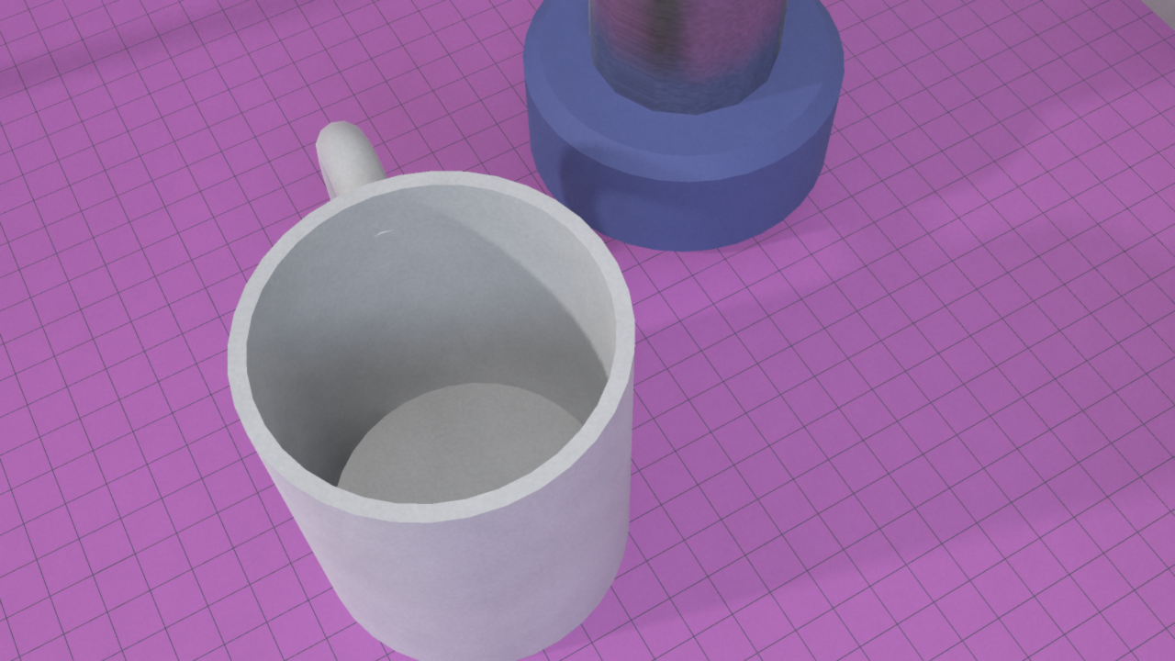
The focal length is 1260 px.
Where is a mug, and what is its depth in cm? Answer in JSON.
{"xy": [443, 401], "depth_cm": 28.0}
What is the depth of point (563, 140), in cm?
28.3
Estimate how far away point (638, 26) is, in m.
0.26
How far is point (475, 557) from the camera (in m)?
0.20
